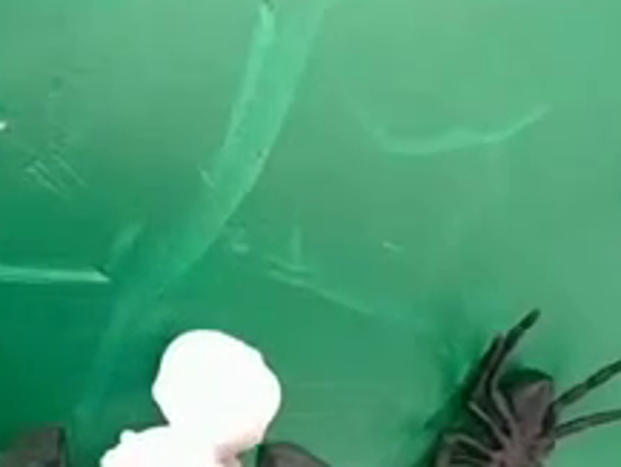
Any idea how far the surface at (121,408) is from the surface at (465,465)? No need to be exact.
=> approximately 4cm
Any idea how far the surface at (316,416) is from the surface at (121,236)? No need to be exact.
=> approximately 3cm
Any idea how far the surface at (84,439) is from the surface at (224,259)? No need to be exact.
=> approximately 3cm
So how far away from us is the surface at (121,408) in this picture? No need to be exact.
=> approximately 11cm
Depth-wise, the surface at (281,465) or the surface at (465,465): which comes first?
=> the surface at (281,465)
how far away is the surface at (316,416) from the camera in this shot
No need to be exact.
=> approximately 11cm
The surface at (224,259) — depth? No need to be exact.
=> approximately 11cm
